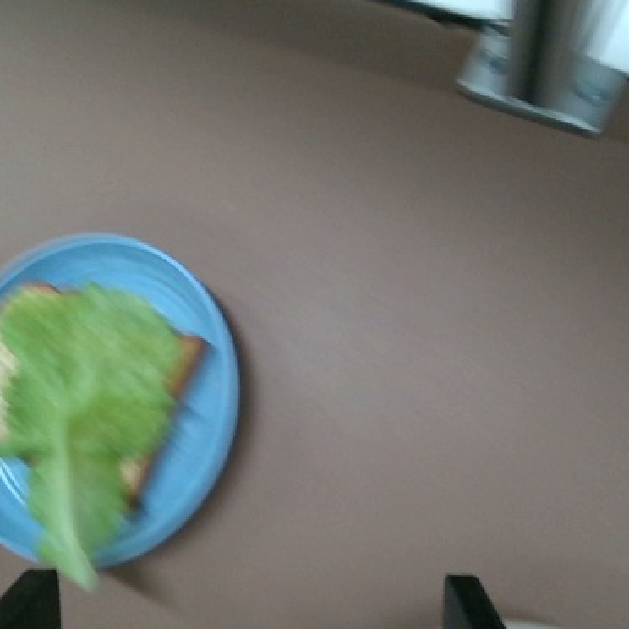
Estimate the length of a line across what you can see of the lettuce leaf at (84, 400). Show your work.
Real size ~ 17.1 cm
Edges: (80, 584), (88, 286)
Size in the image = sqrt((88 - 80)**2 + (584 - 286)**2) = 298 px
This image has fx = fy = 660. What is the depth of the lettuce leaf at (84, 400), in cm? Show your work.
Distance from the camera = focal length * real size / size in the image = 660 * 17.1 / 298 = 37.9 cm
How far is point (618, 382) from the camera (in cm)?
33.8
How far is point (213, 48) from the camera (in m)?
0.45
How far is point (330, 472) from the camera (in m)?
0.36
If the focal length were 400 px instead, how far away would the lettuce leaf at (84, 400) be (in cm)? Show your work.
Distance from the camera = focal length * real size / size in the image = 400 * 17.1 / 298 = 23.0 cm
